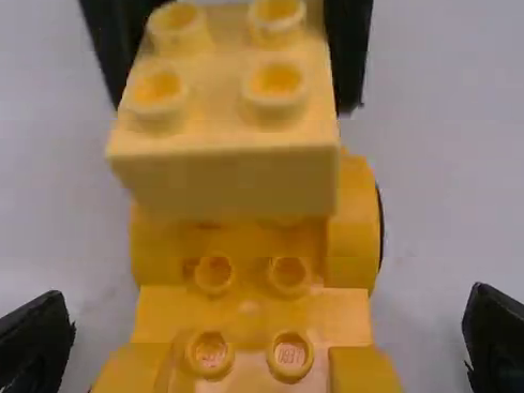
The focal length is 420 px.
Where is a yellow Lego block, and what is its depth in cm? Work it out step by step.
Pixel: (225, 133)
Edge pixels: (118, 113), (334, 105)
Span in pixels = sqrt((334 - 118)**2 + (113 - 105)**2) = 216 px
Actual span ~ 3.0 cm
Distance from the camera = focal length * actual span / span in pixels = 420 * 3.0 / 216 = 5.8 cm
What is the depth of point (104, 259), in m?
0.120
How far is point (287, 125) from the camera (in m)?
0.055
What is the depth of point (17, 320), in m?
0.076
